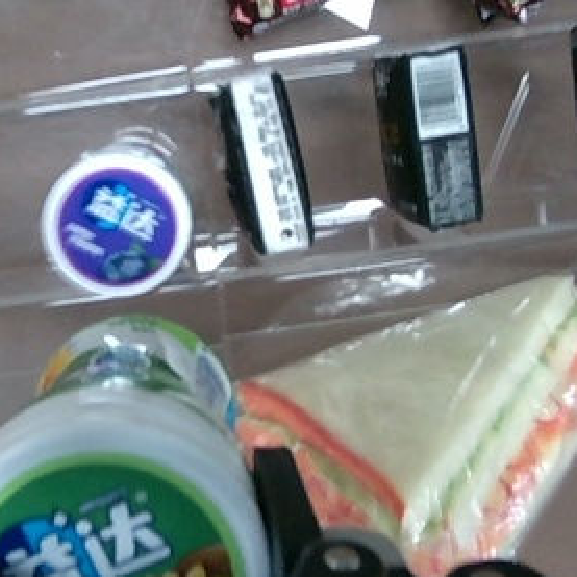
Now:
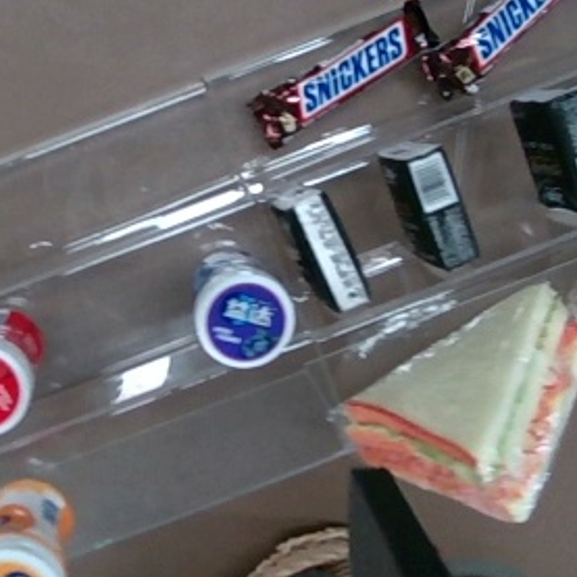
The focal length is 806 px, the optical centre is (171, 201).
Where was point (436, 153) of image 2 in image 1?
[453, 53]
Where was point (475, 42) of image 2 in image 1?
out of view
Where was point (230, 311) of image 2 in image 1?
[96, 205]
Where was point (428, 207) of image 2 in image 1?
[424, 130]
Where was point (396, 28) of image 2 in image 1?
out of view
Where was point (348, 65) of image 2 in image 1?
out of view
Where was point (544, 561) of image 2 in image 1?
out of view
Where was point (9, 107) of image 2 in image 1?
out of view
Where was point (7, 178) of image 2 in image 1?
out of view
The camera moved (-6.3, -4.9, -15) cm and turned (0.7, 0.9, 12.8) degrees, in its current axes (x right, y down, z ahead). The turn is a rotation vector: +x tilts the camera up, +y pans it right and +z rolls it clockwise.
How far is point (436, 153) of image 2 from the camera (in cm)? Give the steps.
Match in image 1: (453, 53)
Lens distortion: small
Without the rotation = (453, 53) rotated by (-0.7, -0.9, -12.8) degrees = (400, 7)
Shift in y = 7 - 153 = -146 px
Pixels from centre = 7 - 201 = -194 px
Depth = (focal length * move down - pixels from centre * move ahead) / shift = (806 * (-4.9) - (-194) * (-15)) / (-146) = (-3949.4 - 2910) / (-146) = -6859.4 / (-146) = 47.0 cm
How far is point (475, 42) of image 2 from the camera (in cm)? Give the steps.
Match in image 1: out of view, so can't triangulate
Depth ≈ 55.7 cm
